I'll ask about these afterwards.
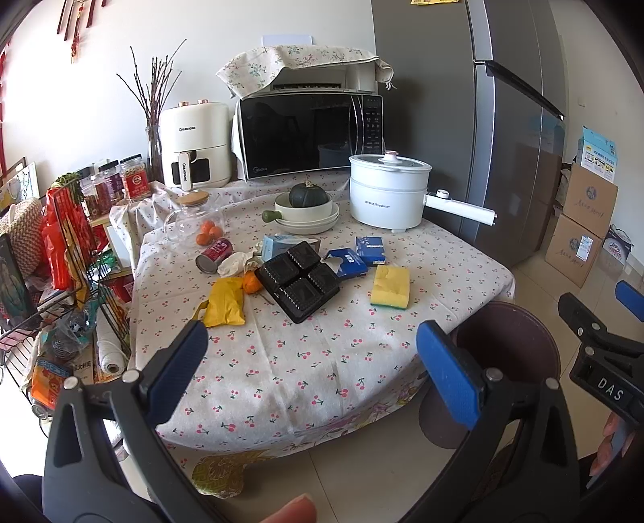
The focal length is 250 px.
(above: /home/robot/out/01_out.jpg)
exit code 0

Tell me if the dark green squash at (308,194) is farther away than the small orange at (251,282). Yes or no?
Yes
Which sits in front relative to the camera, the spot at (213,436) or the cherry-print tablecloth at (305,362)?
The spot at (213,436)
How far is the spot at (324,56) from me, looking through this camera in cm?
51.8 cm
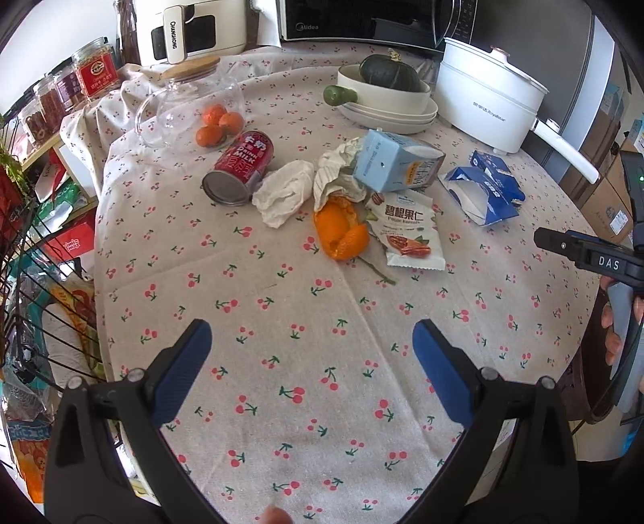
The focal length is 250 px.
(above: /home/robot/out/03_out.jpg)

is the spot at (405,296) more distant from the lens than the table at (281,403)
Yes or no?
Yes
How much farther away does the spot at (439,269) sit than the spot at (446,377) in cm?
13.7 cm
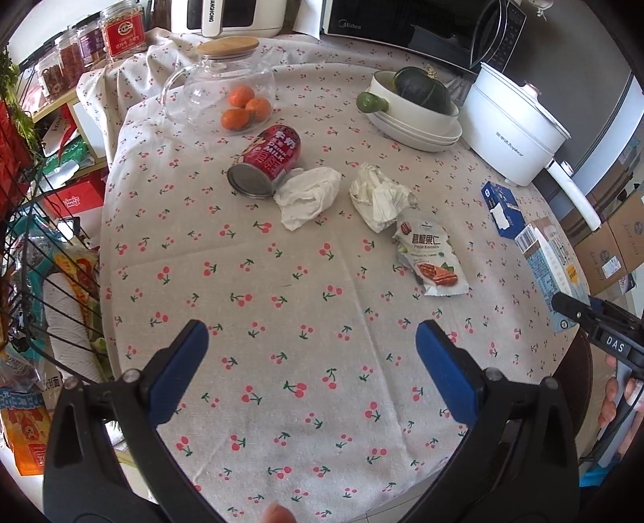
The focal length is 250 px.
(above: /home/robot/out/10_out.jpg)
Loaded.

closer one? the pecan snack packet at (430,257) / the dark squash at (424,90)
The pecan snack packet
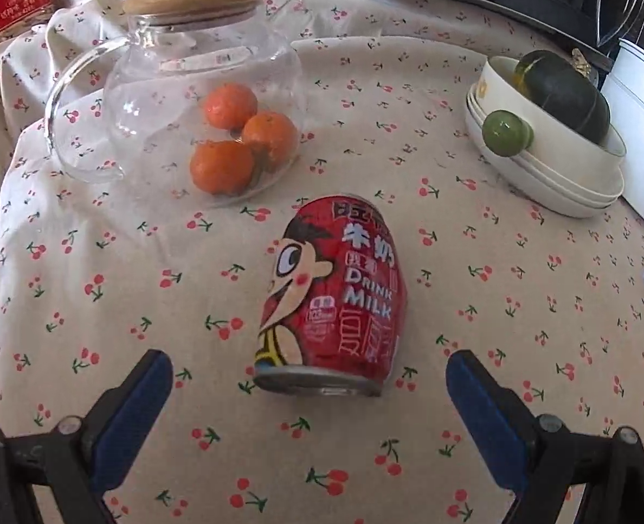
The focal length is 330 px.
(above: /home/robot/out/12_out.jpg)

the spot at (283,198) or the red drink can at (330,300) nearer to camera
The red drink can at (330,300)
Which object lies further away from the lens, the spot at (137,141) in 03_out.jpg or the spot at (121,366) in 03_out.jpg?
The spot at (137,141) in 03_out.jpg
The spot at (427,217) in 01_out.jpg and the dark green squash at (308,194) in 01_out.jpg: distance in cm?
49.8 cm
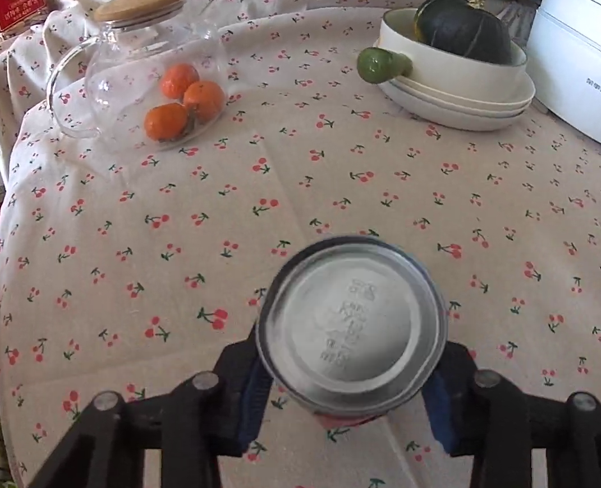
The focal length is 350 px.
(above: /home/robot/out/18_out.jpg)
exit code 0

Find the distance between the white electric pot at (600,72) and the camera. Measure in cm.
22.7 cm
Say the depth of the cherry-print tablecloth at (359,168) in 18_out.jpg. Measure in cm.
25.7 cm
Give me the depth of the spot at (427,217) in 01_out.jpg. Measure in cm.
84.6 cm
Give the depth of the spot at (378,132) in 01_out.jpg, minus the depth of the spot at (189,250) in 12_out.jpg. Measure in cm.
53.8 cm
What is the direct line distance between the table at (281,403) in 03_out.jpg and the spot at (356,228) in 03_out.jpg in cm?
14.0 cm
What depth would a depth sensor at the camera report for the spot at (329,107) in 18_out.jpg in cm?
29.8 cm
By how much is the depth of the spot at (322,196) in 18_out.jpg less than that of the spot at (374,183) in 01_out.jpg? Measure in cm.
34.8 cm
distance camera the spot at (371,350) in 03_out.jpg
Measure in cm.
17.0 cm
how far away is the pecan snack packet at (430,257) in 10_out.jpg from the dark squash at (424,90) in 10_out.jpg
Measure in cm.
24.9 cm
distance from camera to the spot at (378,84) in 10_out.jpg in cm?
28.6 cm
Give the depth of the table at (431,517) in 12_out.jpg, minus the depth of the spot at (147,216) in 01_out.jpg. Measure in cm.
-54.0 cm
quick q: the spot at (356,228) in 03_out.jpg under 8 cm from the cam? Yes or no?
No
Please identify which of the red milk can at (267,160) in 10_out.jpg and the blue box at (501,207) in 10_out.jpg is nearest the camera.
The red milk can
